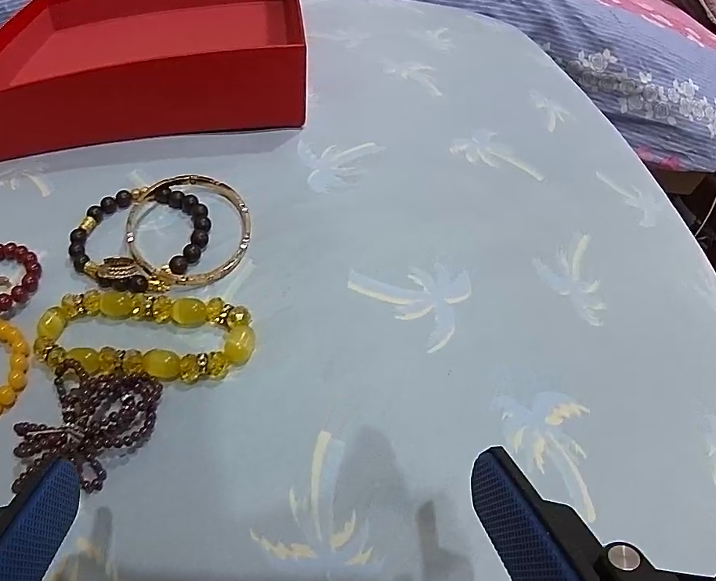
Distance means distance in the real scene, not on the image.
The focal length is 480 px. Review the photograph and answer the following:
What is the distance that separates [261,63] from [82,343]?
0.516ft

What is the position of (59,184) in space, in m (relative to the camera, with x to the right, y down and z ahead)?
(-0.155, -0.060, 0.218)

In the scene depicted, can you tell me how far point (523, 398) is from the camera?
0.563 feet

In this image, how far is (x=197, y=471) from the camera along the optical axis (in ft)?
0.47

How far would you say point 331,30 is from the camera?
0.35 meters

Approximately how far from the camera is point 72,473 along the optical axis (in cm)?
9.5

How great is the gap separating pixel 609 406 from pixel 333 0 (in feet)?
1.36

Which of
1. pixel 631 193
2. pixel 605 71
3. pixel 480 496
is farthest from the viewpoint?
pixel 605 71

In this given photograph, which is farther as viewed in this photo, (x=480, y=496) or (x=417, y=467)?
(x=417, y=467)

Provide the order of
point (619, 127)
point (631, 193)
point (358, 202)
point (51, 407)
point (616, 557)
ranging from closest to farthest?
1. point (616, 557)
2. point (51, 407)
3. point (358, 202)
4. point (631, 193)
5. point (619, 127)

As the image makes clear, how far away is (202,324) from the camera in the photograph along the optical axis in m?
0.18

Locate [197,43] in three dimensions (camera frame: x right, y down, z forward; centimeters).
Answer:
(-11.7, -19.5, 32.8)

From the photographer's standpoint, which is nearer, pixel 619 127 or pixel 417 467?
pixel 417 467

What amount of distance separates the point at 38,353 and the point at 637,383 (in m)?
0.24

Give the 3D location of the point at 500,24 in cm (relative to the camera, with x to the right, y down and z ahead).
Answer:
(15.1, -26.4, 42.0)

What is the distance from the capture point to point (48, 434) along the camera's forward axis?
0.428ft

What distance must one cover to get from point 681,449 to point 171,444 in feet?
0.66

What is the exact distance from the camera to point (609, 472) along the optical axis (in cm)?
15.6

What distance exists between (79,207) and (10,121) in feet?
0.26

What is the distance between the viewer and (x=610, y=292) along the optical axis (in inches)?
8.26

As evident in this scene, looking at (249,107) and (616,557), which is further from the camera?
(249,107)

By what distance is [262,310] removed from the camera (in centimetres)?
18.3

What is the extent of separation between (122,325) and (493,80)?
29.9 cm
